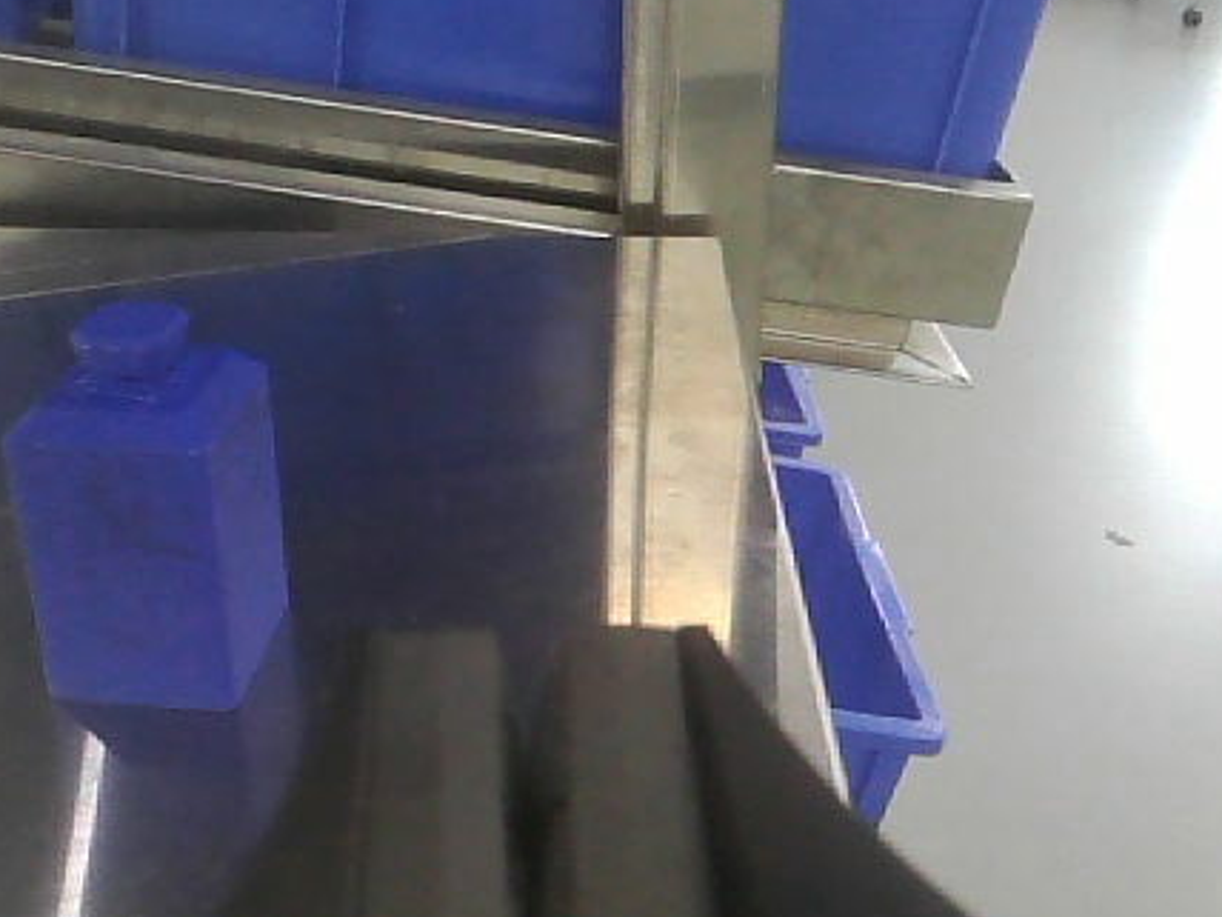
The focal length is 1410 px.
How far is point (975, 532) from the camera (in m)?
1.698
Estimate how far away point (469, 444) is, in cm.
43.3
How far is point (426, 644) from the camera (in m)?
0.109
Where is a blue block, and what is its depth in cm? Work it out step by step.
Location: (141, 461)
Edges: (126, 302), (164, 706)
Apparent size = sqrt((164 - 126)**2 + (706 - 302)**2) = 406 px
Actual size ~ 9.2 cm
Depth = focal length * actual size / apparent size = 1410 * 9.2 / 406 = 32.0 cm
